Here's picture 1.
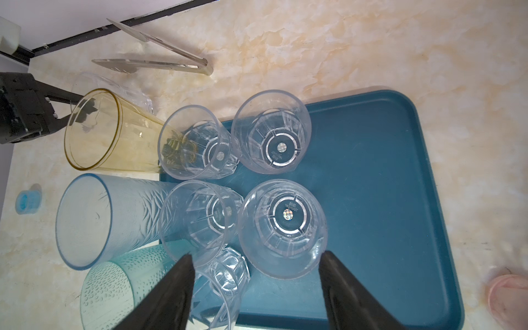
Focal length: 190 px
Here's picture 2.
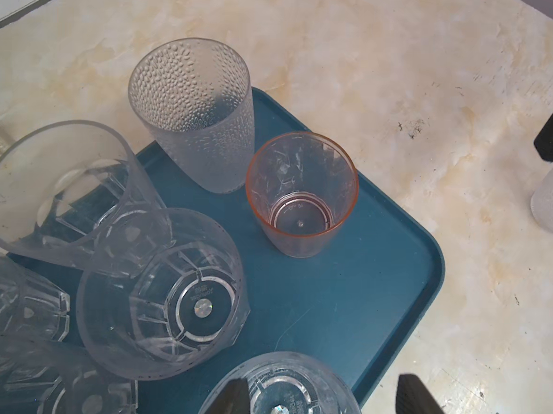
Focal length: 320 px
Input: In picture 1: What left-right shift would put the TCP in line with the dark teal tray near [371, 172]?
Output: right 0.149 m
